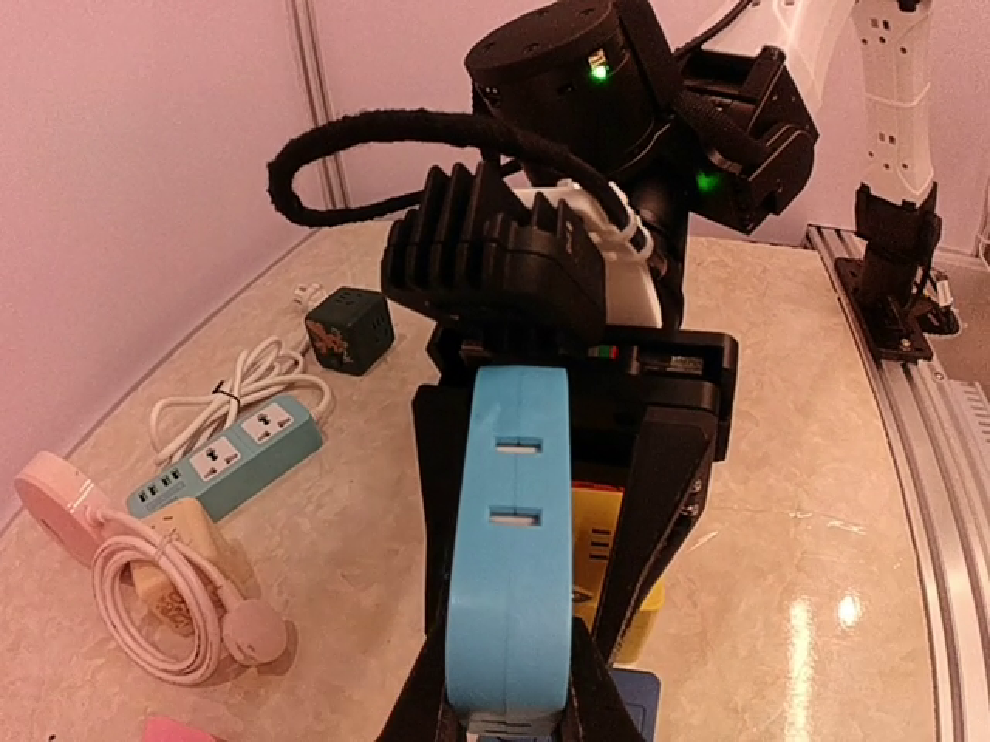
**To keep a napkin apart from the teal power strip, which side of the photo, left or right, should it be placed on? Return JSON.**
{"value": "right"}

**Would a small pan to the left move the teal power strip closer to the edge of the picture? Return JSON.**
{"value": "no"}

